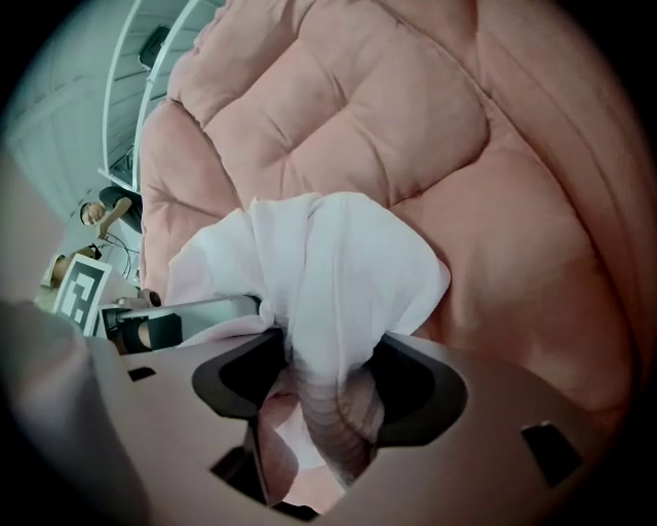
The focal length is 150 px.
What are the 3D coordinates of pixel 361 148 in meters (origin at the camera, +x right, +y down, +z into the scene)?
(0.038, -0.118, 0.145)

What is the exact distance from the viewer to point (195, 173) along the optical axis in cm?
19.7

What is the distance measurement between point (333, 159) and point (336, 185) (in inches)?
1.21

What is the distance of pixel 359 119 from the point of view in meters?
0.129

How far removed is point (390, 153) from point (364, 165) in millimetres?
30

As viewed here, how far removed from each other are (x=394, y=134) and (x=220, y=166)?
0.894 ft

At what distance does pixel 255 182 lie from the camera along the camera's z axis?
0.213m

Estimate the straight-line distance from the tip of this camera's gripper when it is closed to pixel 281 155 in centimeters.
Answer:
22.7

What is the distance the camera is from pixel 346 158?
0.157 meters

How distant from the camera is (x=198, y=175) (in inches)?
7.89

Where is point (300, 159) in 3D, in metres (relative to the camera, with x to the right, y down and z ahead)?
(-0.035, -0.132, 0.186)

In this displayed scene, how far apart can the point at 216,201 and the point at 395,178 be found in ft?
0.889

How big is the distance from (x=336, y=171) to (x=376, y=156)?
0.049 meters

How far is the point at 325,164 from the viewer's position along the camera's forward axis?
6.74 inches

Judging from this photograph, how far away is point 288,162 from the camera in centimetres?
19.7

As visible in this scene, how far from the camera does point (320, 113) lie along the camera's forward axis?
151 mm

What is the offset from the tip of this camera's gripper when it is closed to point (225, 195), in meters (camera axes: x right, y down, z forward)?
(-0.166, -0.160, 0.121)

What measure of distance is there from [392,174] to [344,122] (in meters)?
0.080

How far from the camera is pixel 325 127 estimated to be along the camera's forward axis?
0.157m

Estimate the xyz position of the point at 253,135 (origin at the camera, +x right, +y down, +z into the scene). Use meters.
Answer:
(-0.108, -0.181, 0.180)
